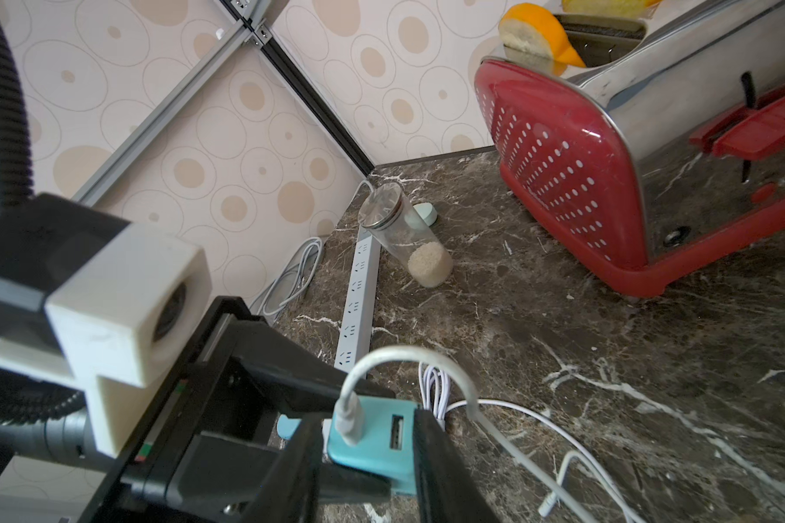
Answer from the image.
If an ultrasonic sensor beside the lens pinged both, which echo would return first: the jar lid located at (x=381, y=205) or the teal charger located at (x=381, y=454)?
the teal charger
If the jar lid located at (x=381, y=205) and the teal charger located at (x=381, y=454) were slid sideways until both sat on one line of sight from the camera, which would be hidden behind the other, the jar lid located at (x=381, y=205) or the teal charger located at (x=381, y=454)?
the jar lid
